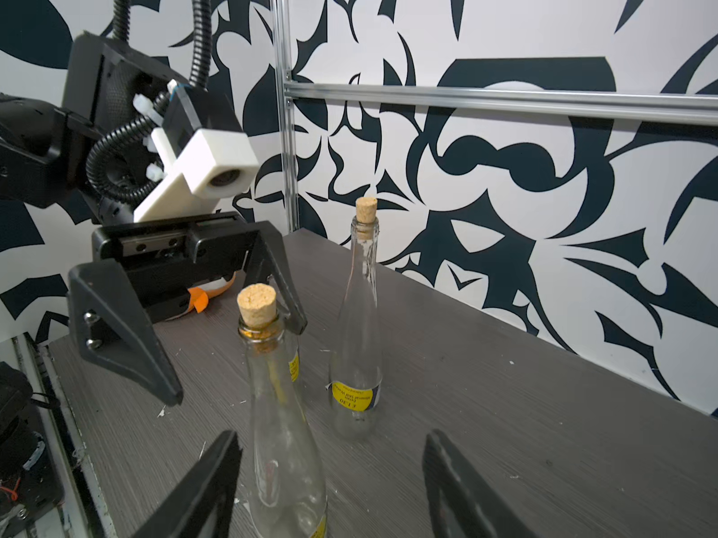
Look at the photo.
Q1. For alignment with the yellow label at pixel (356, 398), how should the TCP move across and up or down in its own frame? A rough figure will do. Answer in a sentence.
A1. To center the yellow label at pixel (356, 398) on the tool axis, the gripper moves 1 inch right and 8 inches down.

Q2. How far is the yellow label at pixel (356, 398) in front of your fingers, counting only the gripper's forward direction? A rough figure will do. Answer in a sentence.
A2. The approach depth from the fingertips to the yellow label at pixel (356, 398) is about 8 inches.

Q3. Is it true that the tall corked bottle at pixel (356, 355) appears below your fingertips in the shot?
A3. No.

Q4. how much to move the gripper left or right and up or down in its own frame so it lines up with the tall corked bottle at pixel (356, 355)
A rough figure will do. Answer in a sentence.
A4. To line the gripper up with the tall corked bottle at pixel (356, 355) in its own frame, it should move 1 inch right and 6 inches down.

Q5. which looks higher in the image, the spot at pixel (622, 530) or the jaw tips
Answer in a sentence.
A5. The jaw tips are higher in the image.

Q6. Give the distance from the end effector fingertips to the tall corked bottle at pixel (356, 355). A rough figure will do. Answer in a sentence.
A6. Measured at the fingertips, my distance to the tall corked bottle at pixel (356, 355) is 10 inches.

